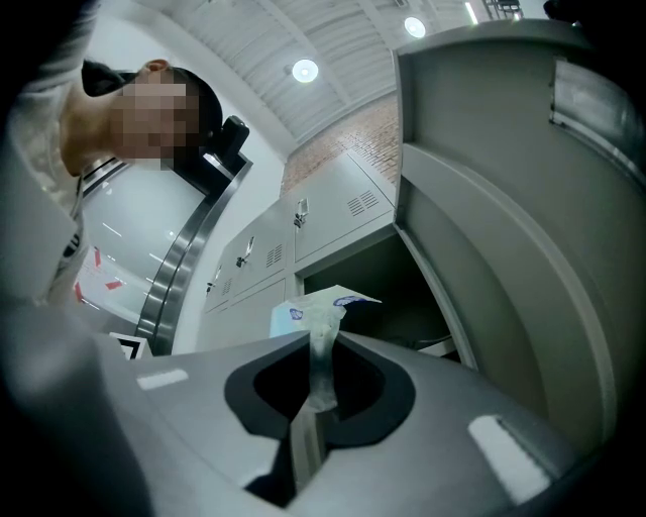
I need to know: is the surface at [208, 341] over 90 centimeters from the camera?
no
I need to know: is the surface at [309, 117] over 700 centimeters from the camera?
no
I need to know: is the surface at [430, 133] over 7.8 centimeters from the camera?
yes
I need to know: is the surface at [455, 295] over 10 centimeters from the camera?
yes
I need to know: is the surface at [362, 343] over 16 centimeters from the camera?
no
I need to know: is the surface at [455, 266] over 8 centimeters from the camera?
yes
